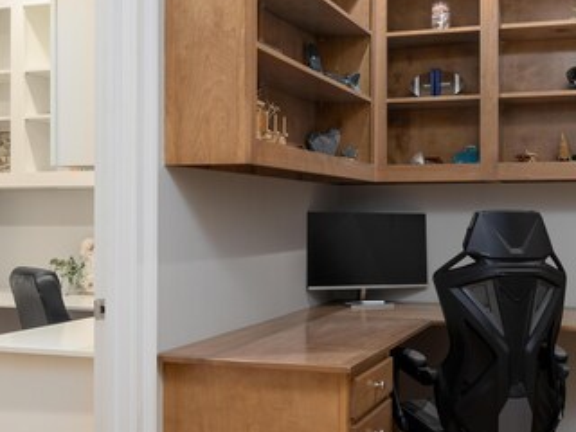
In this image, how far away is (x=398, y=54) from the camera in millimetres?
3888

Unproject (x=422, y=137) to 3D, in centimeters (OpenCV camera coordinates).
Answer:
(69, -40, 386)

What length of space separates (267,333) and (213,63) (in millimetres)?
995

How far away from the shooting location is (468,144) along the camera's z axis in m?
3.76

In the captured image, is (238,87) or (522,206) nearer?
(238,87)

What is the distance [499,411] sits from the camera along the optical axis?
248cm

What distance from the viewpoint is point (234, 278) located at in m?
2.86

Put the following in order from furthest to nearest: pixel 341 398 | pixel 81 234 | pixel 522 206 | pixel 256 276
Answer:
pixel 81 234 → pixel 522 206 → pixel 256 276 → pixel 341 398

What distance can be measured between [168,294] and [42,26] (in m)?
2.43

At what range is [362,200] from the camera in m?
3.98

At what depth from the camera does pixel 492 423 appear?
2490mm

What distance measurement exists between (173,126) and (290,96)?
112 cm

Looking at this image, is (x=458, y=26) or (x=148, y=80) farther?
(x=458, y=26)

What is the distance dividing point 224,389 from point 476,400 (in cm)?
84

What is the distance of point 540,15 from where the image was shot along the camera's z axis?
3599 mm

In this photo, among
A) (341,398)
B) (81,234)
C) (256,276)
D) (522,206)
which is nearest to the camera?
(341,398)

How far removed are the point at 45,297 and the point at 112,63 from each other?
4.71 feet

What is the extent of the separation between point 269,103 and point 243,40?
0.87m

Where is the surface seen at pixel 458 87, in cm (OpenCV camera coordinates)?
(83, -63, 366)

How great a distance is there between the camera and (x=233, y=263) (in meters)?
2.85

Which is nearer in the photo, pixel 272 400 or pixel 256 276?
pixel 272 400

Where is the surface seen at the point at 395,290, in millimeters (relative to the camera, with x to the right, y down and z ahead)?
(545, 379, 3841)

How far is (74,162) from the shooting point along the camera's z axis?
8.38ft
